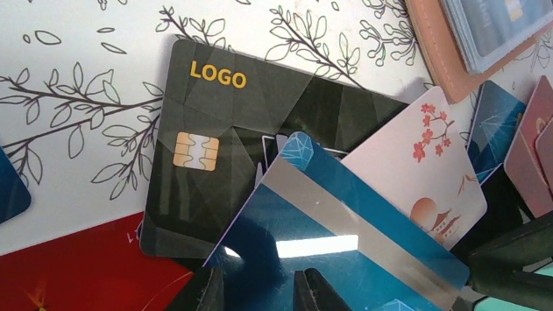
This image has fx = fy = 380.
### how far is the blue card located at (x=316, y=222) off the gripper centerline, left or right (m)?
0.016 meters to the right.

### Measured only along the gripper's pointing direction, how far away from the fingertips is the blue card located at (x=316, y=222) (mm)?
16 millimeters.

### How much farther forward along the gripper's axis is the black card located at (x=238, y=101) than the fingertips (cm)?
2.7 centimeters.

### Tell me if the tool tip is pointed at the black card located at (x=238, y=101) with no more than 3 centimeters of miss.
No.

